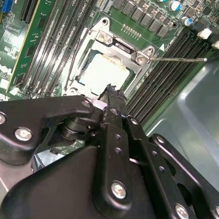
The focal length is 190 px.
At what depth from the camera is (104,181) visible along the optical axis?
2.50 inches

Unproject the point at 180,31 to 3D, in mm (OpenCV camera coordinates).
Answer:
(72, -78, 191)

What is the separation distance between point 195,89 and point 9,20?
0.209 meters

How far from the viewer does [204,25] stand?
176 millimetres

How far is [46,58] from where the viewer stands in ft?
0.639

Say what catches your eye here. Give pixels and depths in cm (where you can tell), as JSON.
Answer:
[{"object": "cpu", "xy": [101, 73], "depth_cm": 20.3}, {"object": "cover", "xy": [112, 41], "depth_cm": 18.9}, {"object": "thin wire locking lever", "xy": [180, 59]}]

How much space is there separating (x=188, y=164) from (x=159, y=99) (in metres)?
0.134

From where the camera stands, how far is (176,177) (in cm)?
10.2

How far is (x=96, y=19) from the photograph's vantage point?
0.180 m

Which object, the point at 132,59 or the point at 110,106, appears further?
the point at 132,59

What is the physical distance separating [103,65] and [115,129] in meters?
0.115

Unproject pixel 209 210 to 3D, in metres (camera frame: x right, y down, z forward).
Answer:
(0.042, 0.043, 0.080)

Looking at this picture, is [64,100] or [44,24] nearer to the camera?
[64,100]

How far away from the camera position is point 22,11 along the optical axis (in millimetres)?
164

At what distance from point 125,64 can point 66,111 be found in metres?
0.120

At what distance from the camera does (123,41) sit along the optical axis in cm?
19.0

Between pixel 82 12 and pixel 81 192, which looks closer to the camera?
pixel 81 192

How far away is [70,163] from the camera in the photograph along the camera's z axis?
0.234ft
